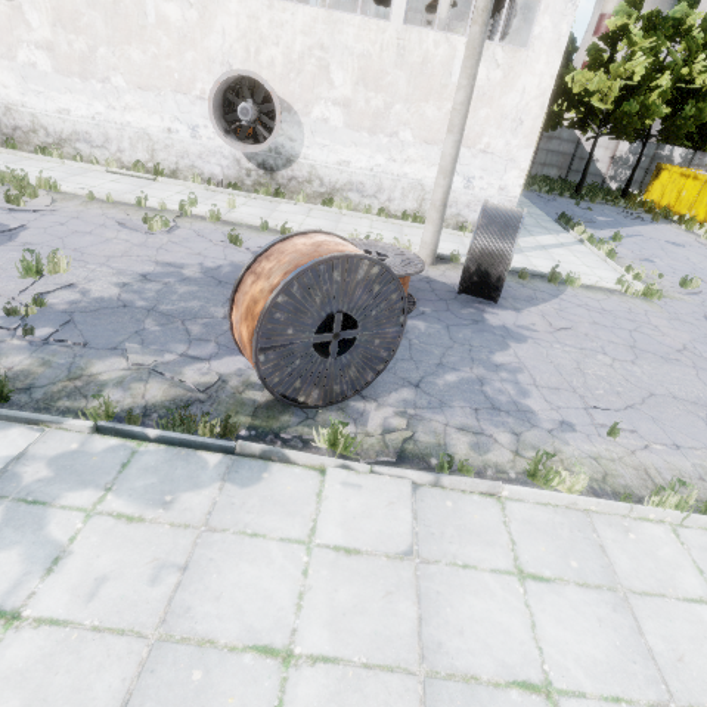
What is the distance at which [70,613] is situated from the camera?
3.54 m

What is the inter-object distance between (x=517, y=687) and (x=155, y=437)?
4129 mm

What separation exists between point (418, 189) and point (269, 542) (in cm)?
1391

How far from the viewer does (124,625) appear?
3.52 m

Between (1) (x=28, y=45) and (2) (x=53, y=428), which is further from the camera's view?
(1) (x=28, y=45)

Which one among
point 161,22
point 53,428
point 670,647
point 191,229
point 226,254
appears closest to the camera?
point 670,647

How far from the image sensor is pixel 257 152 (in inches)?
620

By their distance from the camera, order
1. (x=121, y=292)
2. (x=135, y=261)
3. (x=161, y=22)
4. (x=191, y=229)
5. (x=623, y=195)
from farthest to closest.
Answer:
(x=623, y=195), (x=161, y=22), (x=191, y=229), (x=135, y=261), (x=121, y=292)

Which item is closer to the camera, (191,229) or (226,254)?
(226,254)

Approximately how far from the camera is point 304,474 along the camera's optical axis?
512 cm

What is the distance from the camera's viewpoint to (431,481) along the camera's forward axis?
519cm

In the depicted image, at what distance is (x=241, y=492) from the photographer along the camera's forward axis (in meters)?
4.79

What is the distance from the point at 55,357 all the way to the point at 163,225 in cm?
594

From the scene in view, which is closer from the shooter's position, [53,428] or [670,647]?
[670,647]

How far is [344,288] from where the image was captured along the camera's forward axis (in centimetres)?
548

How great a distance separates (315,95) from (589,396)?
12.3m

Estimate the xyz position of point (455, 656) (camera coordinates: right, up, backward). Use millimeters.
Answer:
(806, -2383, -3613)

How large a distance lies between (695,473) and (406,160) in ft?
41.1

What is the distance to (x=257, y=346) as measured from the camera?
17.2 feet

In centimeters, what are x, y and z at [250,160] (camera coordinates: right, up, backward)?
(-336, 633, -1587)

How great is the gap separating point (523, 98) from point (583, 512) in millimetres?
13460

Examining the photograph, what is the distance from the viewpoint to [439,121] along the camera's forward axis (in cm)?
1485

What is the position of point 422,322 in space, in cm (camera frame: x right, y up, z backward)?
(136, 59, -912)
